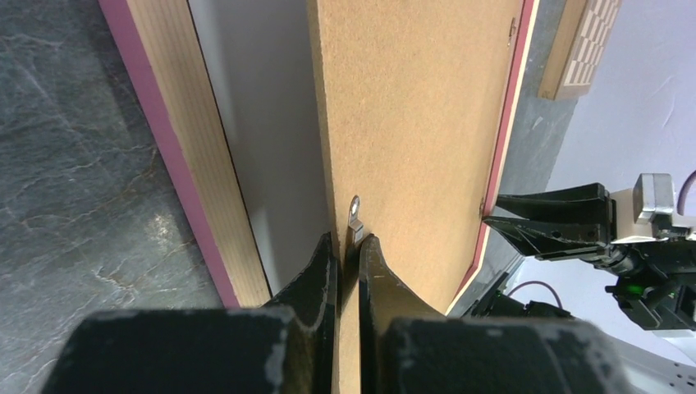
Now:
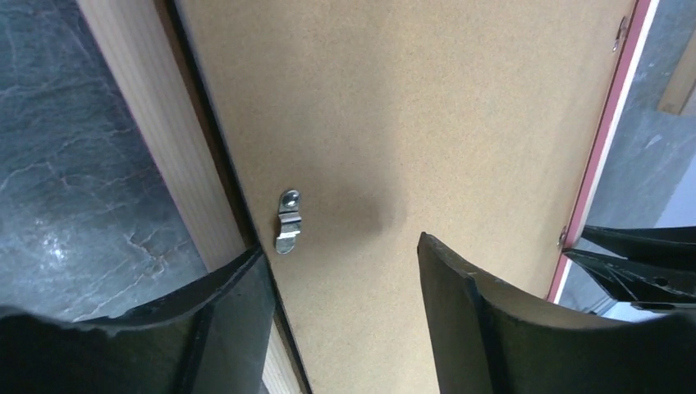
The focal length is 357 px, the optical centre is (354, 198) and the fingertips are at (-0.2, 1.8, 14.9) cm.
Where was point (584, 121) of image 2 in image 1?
[493, 106]
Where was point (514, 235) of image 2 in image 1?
[453, 209]
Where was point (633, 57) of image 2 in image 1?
[524, 50]
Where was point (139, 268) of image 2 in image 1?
[109, 300]
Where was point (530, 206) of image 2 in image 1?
[463, 182]
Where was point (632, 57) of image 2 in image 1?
[523, 50]
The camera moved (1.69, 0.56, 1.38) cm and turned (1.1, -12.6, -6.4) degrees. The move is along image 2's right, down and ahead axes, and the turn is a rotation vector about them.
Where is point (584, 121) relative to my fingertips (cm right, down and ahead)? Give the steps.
In image 1: (493, 106)
Lens distortion: too large to triangulate
Depth by eye ≈ 28.0 cm
Right of the camera ≈ 18.3 cm
Down from the camera ≈ -6.1 cm
From the fingertips = (right, down, depth) - fingertips = (18.3, -6.1, 28.0) - (-0.2, 1.8, 14.9) = (18.5, -7.9, 13.1) cm
Between the fingers? no
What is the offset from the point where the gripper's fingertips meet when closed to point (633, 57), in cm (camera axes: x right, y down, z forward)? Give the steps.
In image 1: (524, 50)
Lens distortion: small, but the shift is too small to rely on once the turn is undone
Depth by eye ≈ 26.3 cm
Right of the camera ≈ 20.9 cm
Down from the camera ≈ -10.6 cm
From the fingertips = (right, down, depth) - fingertips = (20.9, -10.6, 26.3) - (-0.2, 1.8, 14.9) = (21.1, -12.4, 11.4) cm
Between the fingers? no
